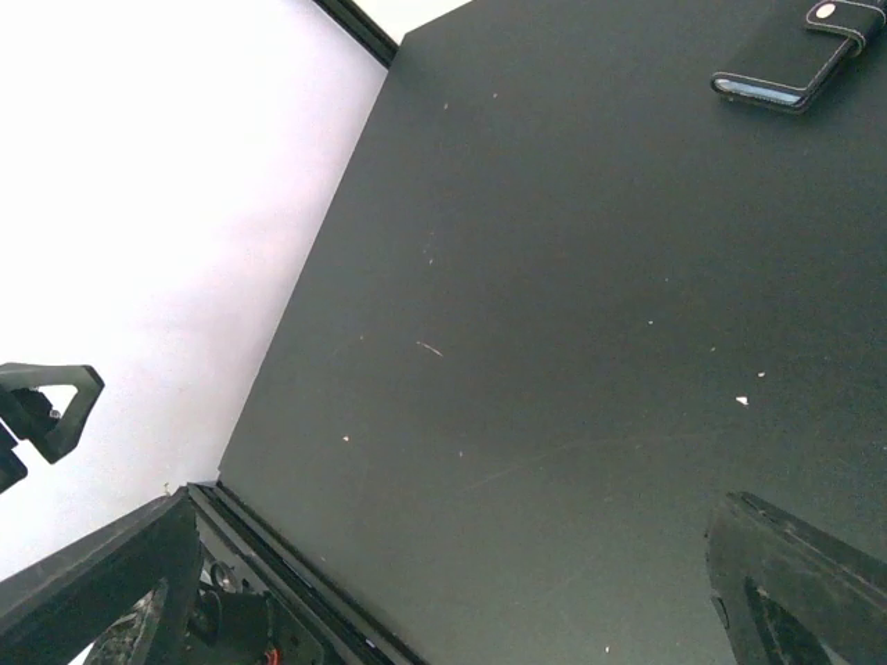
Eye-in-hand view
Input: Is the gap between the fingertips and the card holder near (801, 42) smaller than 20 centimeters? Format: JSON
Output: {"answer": false}
